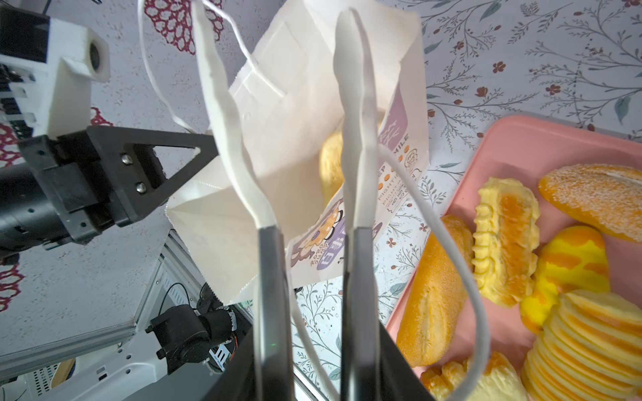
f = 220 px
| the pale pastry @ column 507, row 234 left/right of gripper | right |
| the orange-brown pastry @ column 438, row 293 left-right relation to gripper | right |
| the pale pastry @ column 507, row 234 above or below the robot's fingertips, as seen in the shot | above |
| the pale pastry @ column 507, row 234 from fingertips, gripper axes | right by 225mm / down by 71mm / forward by 153mm |
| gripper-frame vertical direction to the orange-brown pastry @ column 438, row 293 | down |
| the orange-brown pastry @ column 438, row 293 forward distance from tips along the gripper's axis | 137mm |
